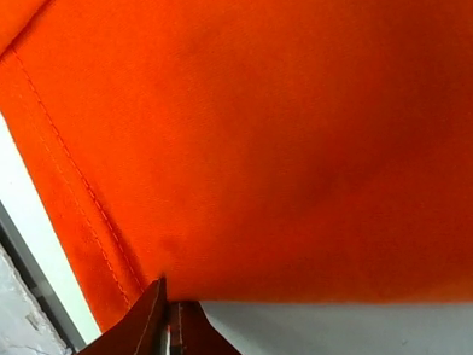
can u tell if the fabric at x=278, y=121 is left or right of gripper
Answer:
right
